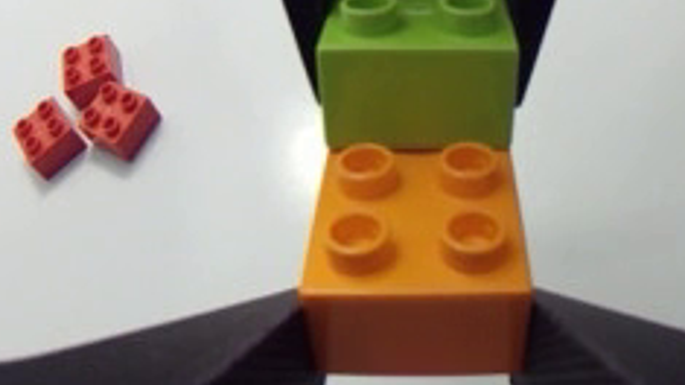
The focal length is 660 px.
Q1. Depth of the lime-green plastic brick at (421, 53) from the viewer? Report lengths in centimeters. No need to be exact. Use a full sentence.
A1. The range from the camera to the lime-green plastic brick at (421, 53) is 10 cm.

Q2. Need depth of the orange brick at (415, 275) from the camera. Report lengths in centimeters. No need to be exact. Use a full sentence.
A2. Relative to the camera, the orange brick at (415, 275) sits at a depth of 9 cm.

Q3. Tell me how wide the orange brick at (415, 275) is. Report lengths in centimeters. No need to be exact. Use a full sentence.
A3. The width of the orange brick at (415, 275) is 3 cm.

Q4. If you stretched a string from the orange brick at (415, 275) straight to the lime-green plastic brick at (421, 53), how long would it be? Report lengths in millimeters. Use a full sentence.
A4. The direct distance between the orange brick at (415, 275) and the lime-green plastic brick at (421, 53) works out to 33 mm.

